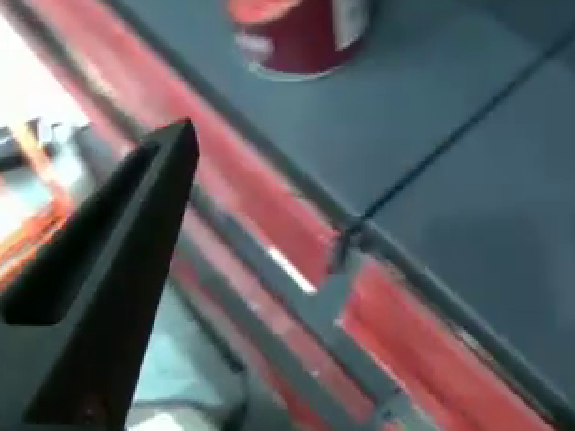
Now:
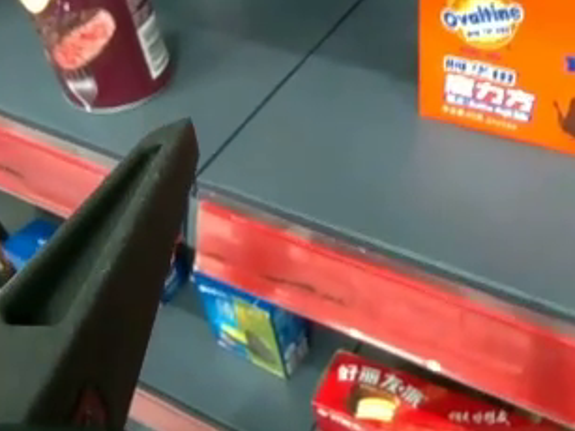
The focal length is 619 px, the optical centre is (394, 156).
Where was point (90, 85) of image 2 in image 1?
[265, 45]
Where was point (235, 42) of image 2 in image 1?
[453, 6]
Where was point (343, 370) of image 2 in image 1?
hidden
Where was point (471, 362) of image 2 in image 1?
out of view
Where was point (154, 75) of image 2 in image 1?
[341, 46]
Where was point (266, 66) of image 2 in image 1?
[489, 57]
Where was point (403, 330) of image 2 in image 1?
out of view
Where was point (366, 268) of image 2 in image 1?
out of view
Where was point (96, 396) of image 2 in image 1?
on the gripper
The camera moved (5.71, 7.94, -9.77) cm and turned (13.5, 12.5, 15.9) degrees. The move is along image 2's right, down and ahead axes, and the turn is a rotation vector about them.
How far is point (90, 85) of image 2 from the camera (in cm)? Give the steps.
Same point in image 1: (265, 45)
Lens distortion: small
With the camera's turn undone = (265, 45) rotated by (-13.5, -12.5, -15.9) degrees = (110, 250)
Disparity in y = 250 − 85 = 165 px
Pixels from centre = 250 − 156 = 94 px
Depth = (focal length × move down − pixels from centre × move ahead) / disparity = (619 × 7.94 − 94 × (-9.77)) / 165 = (4914.86 − (-918.38)) / 165 = 5833.24 / 165 = 35.4 cm
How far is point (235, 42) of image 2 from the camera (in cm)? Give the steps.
Same point in image 1: (453, 6)
Lens distortion: small
With the camera's turn undone = (453, 6) rotated by (-13.5, -12.5, -15.9) degrees = (296, 161)
Disparity in y = 161 − 42 = 119 px
Pixels from centre = 161 − 156 = 5 px
Depth = (focal length × move down − pixels from centre × move ahead) / disparity = (619 × 7.94 − 5 × (-9.77)) / 119 = (4914.86 − (-48.85)) / 119 = 4963.71 / 119 = 41.7 cm
